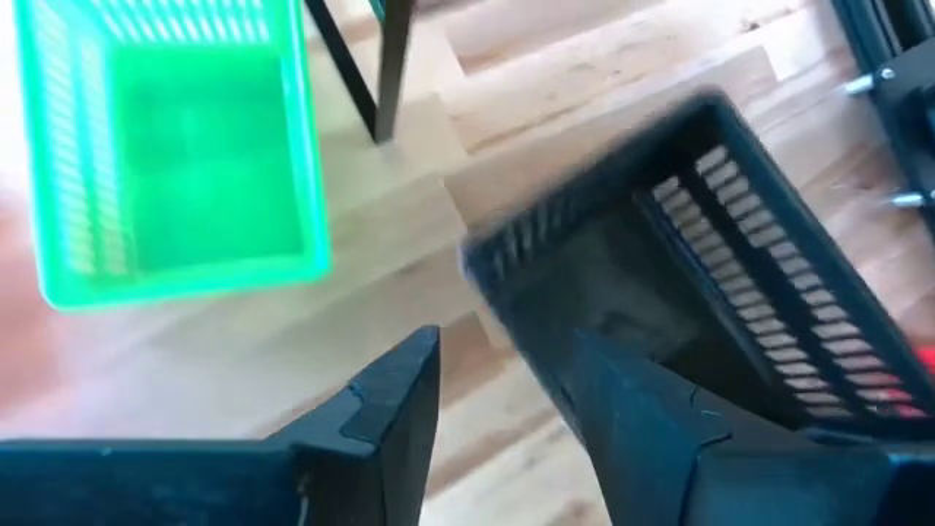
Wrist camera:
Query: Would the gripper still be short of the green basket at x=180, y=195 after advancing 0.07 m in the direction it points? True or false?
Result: true
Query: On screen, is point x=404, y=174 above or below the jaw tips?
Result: above
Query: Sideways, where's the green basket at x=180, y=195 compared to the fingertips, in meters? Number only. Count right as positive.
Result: -0.17
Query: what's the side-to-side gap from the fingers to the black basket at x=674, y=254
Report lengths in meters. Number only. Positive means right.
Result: +0.13
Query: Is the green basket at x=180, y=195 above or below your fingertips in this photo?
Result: above
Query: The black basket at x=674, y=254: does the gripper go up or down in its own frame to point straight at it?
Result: down
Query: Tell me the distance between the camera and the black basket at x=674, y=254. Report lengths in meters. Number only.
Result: 0.33
